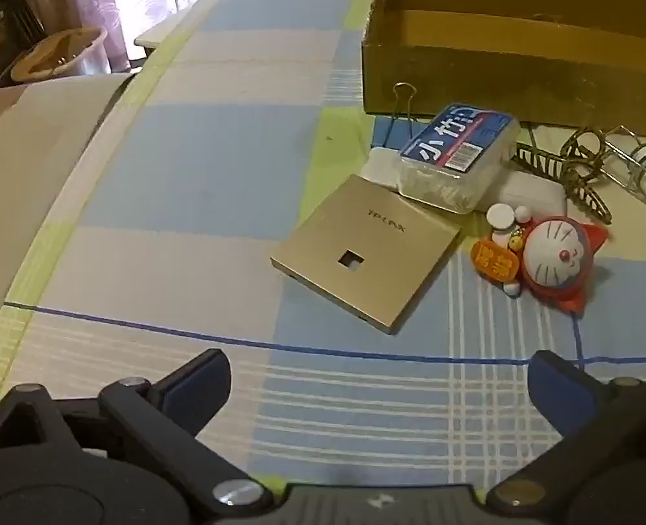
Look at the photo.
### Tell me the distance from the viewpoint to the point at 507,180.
30.7 cm.

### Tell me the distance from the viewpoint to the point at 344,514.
5.8 cm.

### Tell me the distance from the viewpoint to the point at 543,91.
33.6 cm.

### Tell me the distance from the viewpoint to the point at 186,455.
7.3 cm.

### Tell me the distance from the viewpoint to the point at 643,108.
32.1 cm.

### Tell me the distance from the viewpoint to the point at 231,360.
26.7 cm.

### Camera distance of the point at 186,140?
38.7 cm.

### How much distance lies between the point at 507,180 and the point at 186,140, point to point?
25.9 cm.

